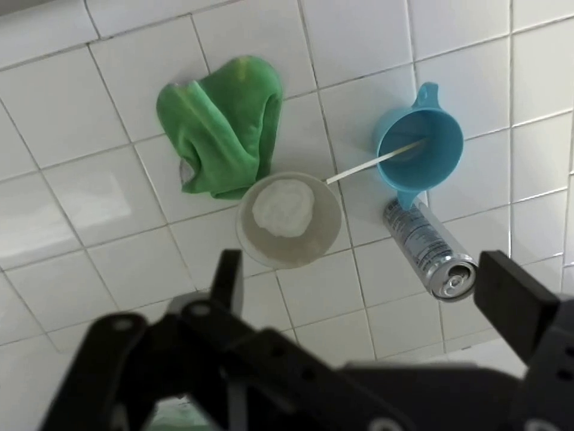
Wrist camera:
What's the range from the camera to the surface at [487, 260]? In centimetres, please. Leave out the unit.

15.6

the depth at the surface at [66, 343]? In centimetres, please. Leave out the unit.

62.7

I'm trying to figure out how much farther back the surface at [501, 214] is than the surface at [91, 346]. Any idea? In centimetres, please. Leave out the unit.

50.6

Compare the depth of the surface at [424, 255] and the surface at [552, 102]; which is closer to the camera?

surface at [424, 255]

